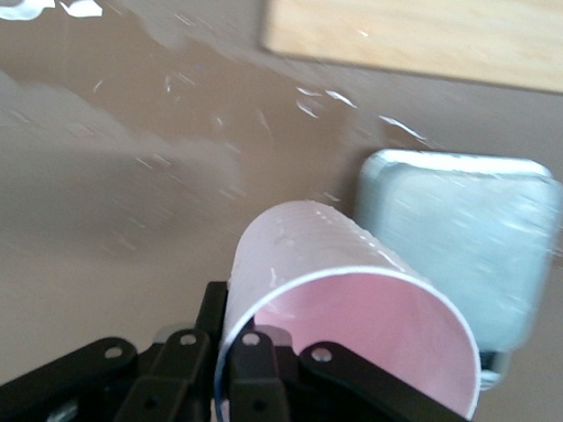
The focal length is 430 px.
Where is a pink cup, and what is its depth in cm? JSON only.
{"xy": [347, 301], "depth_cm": 19.7}
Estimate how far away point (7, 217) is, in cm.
30.2
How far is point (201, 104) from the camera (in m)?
0.299
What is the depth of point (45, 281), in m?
0.317
